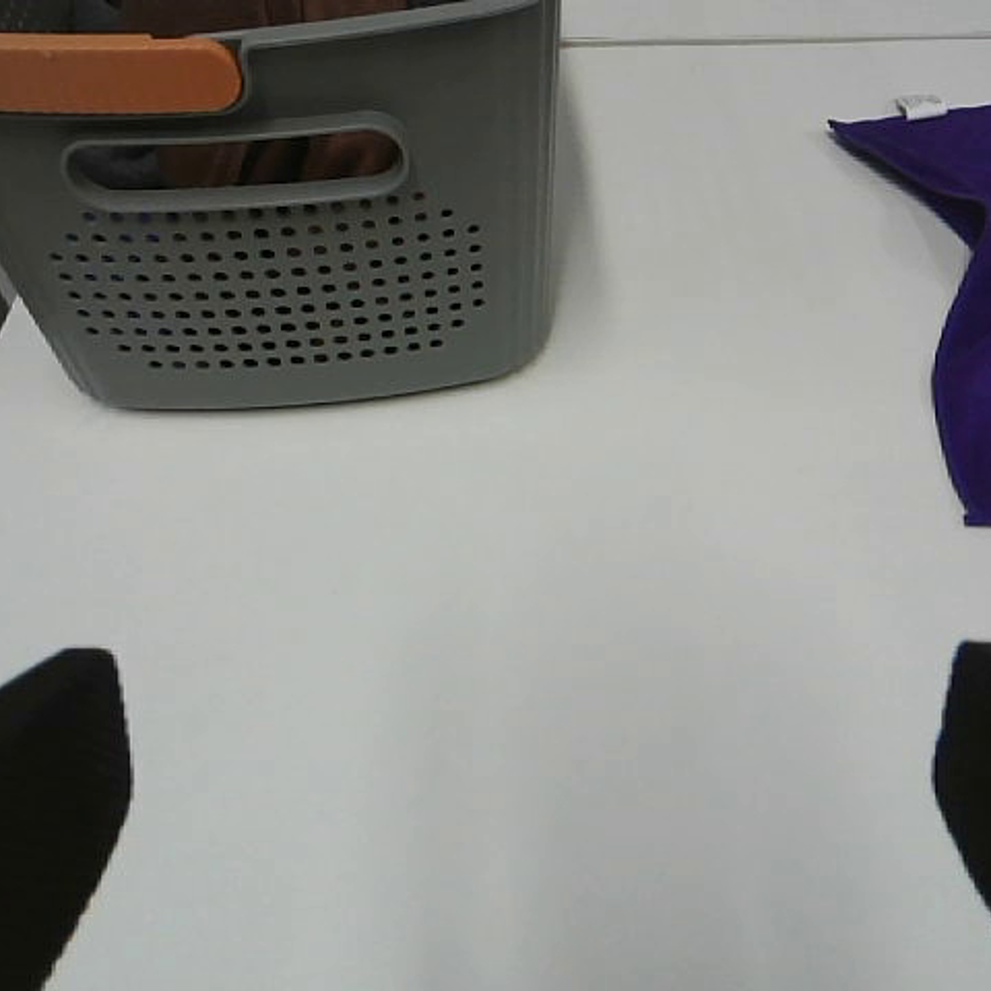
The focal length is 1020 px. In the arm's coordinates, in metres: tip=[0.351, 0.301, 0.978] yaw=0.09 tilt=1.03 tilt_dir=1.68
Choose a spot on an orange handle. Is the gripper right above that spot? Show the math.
Orange handle: pixel (67, 73)
Where the gripper would land: below the image
Offset right in the image ≈ -0.152 m
Offset up in the image ≈ 0.251 m
Image right, in the arm's axes = (cos(yaw), sin(yaw)) = (cos(0.09), sin(0.09)) = (0.996, 0.090)
Image up, in the arm's axes = (-sin(yaw), cos(yaw)) = (-0.090, 0.996)
Move = offset right × image right + offset up × image up = -0.152 × (0.996, 0.090) + 0.251 × (-0.090, 0.996) = (-0.174, 0.236) m
Target = tip + move = (0.351, 0.301) + (-0.174, 0.236) = (0.177, 0.537) m
Length of the move = √((-0.174)² + 0.236²) = 0.293 m
Lined up (within 0.02 m)? 0.293 ≥ 0.02, so no
